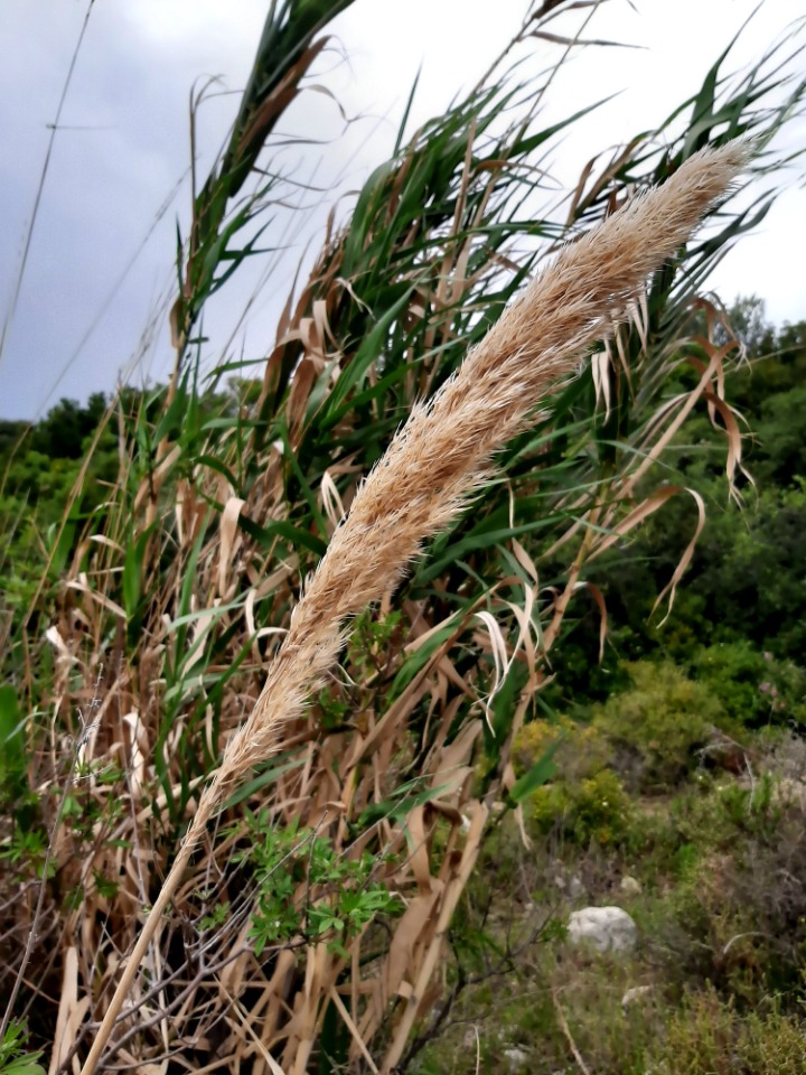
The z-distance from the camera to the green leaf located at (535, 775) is 7.2 feet.
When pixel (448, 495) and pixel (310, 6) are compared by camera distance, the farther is pixel (310, 6).
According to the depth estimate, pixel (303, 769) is 7.3 feet from the camera.
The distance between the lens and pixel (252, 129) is 7.9 feet.
